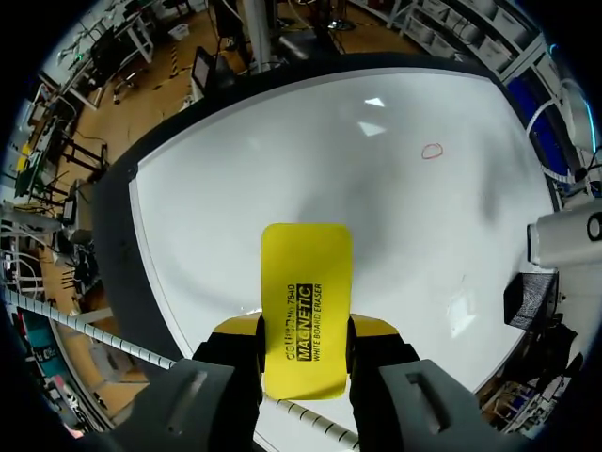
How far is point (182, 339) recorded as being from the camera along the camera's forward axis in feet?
0.560

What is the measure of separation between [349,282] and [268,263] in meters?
0.040

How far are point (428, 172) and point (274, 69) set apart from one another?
0.826ft

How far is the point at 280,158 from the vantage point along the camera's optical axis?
19.4 centimetres

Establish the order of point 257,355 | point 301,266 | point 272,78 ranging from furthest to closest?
point 272,78 → point 301,266 → point 257,355

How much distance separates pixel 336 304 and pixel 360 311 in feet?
0.351

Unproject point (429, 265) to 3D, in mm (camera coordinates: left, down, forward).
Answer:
(-136, 38, 185)

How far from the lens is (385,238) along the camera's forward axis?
7.37 inches

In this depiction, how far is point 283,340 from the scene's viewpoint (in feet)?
0.282

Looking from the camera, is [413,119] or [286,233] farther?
[413,119]

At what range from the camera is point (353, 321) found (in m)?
0.087

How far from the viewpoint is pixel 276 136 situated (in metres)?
0.197

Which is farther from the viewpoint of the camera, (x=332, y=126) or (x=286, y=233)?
(x=332, y=126)

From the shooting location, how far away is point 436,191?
195 mm

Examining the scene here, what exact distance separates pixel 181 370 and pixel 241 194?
0.169 meters

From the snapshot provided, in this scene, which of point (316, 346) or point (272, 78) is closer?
point (316, 346)

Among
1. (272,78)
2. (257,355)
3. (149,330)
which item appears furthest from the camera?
(272,78)

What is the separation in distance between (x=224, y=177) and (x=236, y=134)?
5.4cm

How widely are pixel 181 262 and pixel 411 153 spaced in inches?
11.35

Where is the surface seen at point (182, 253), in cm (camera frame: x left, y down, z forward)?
(13.2, 2.5, 18.1)

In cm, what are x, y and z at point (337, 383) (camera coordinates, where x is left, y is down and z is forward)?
(-1.7, 8.1, 8.1)

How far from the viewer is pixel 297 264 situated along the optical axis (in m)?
0.093

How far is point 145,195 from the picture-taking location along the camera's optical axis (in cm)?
18.7
